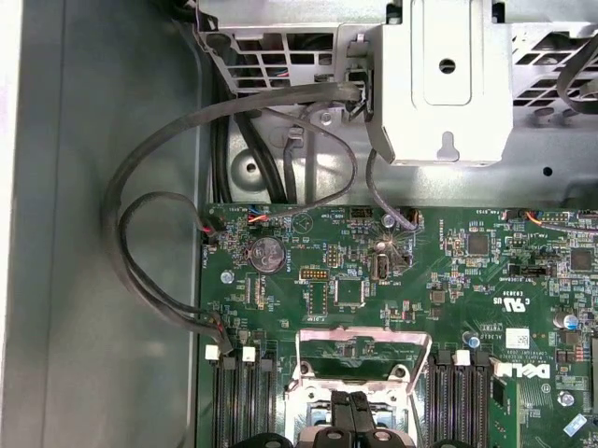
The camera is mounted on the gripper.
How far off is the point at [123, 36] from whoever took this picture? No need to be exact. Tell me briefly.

About 13 centimeters from the camera.

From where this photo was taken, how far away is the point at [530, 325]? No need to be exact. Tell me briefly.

Approximately 21 centimeters.

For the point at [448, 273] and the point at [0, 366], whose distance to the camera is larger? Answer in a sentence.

The point at [448, 273] lies farther out.

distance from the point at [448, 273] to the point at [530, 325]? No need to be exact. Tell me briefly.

Looks like 5 centimeters.

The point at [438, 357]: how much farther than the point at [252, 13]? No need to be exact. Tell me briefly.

Around 5 centimeters deeper.

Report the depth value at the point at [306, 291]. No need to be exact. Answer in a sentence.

It's roughly 22 centimeters from the lens.

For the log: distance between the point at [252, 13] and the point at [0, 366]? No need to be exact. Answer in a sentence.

That's roughly 14 centimeters.

